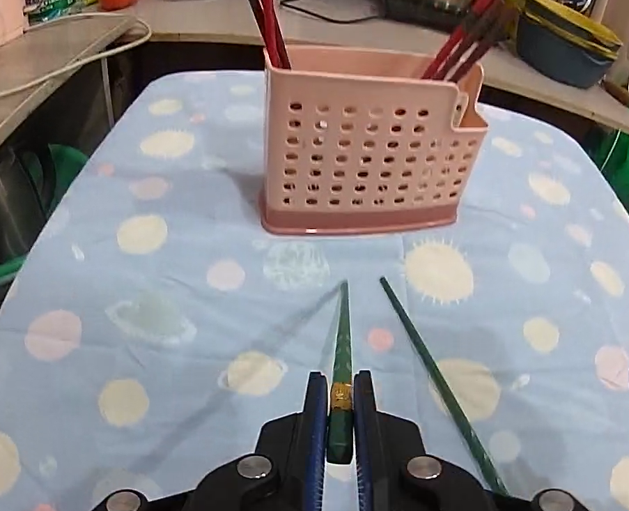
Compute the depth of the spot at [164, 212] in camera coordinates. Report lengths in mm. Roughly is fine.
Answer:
~370 millimetres.
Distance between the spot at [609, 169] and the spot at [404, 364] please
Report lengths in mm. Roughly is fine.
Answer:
~920 millimetres.
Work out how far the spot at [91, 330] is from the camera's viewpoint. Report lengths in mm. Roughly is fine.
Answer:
~280 millimetres.
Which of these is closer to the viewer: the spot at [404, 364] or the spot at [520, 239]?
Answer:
The spot at [404, 364].
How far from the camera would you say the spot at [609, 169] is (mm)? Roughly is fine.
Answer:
~860 millimetres.
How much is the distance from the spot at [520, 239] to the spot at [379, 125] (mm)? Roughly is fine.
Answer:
~198 millimetres.
